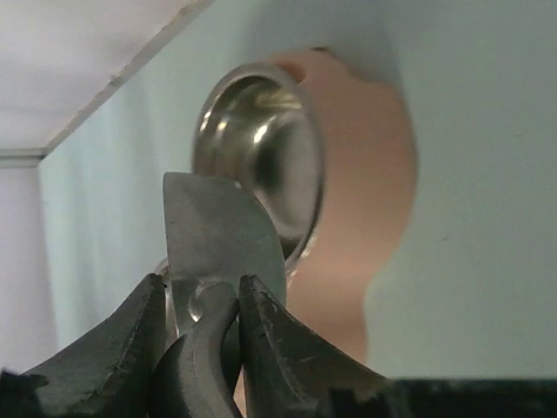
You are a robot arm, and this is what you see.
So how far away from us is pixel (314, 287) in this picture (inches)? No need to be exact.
~12in.

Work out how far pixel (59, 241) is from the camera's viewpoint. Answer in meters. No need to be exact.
~0.82m.

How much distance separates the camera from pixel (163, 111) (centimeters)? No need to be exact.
~51cm.

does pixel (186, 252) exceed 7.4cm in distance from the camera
Yes.

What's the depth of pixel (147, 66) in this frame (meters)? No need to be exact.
~0.53m.

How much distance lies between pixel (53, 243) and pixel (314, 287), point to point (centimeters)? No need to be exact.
~68cm.

